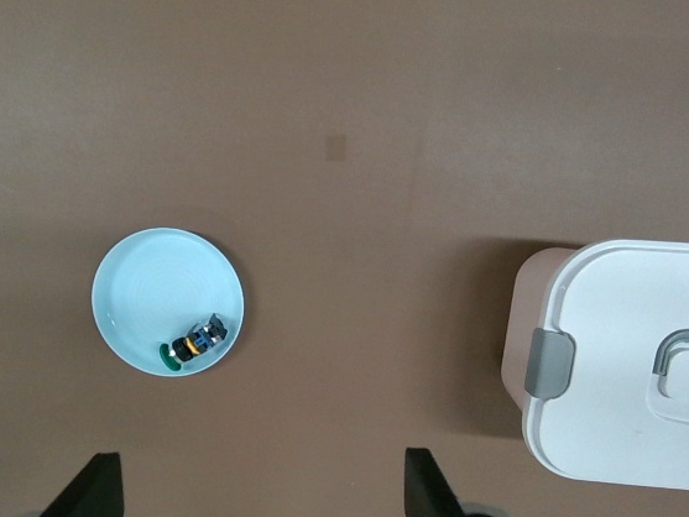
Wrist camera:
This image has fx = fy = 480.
Q: Going 280 millimeters along the direction the fingers point: short of the green cap still?
A: Yes
Q: Going 500 millimeters along the direction the fingers point: short of the white lidded box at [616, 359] still?
A: No
Q: Before grasping the green cap, should you move the gripper right?
A: No
Q: left/right distance from the fingertips to the white lidded box
(Unit: millimetres)
A: 301 millimeters right
